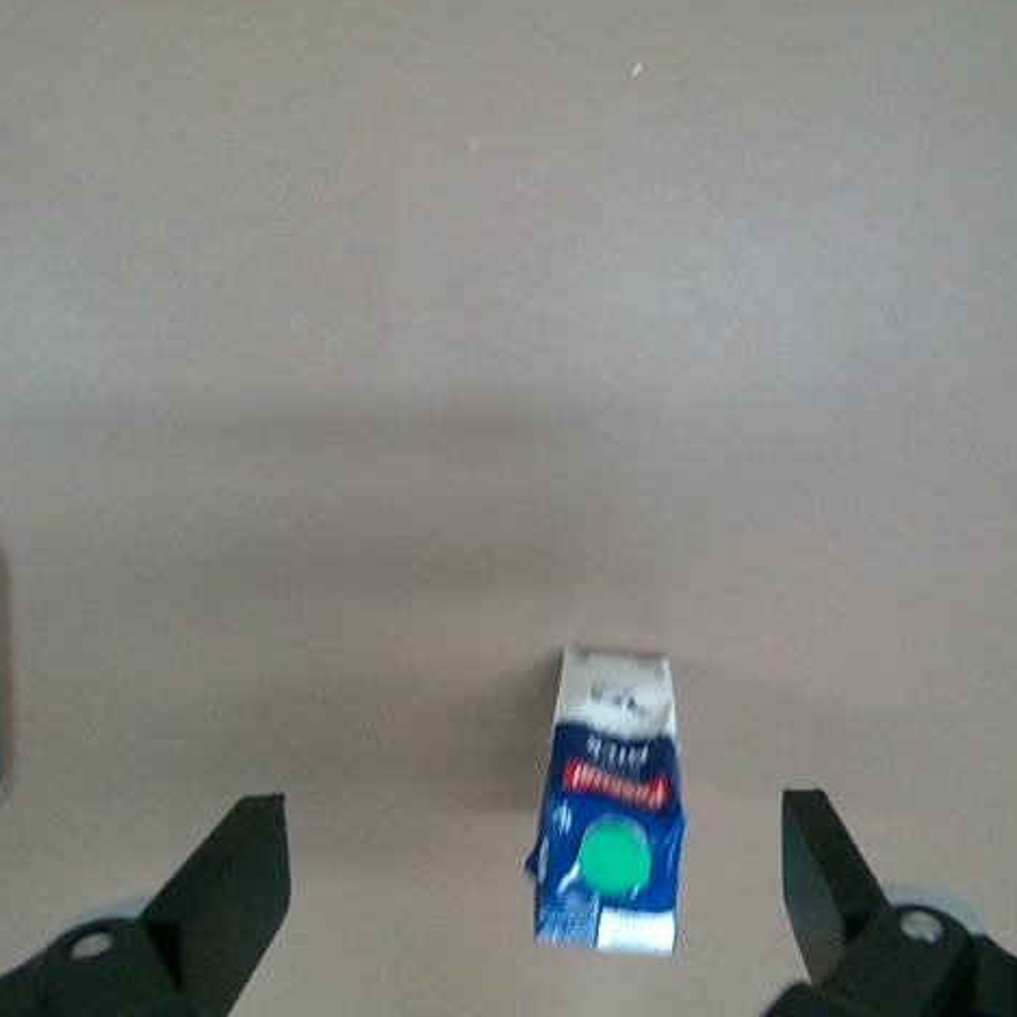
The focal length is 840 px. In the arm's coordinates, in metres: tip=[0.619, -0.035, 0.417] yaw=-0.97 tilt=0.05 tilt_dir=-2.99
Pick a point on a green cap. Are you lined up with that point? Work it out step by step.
Green cap: pixel (616, 864)
Spot straight below the gripper: (581, 489)
Error right in the image: about 0.018 m
Error up in the image: about -0.154 m
Image right, in the arm's axes = (cos(yaw), sin(yaw)) = (cos(-0.97), sin(-0.97)) = (0.565, -0.825)
Image up, in the arm's axes = (-sin(yaw), cos(yaw)) = (0.825, 0.565)
Move = error right * image right + error up * image up = 0.018 * (0.565, -0.825) + (-0.154) * (0.825, 0.565) = (-0.117, -0.102) m
Target = tip + move = (0.619, -0.035) + (-0.117, -0.102) = (0.502, -0.137) m
Length of the move = sqrt((-0.117)^2 + (-0.102)^2) = 0.155 m
Lined up (within 0.02 m)? 0.155 >= 0.02, so no
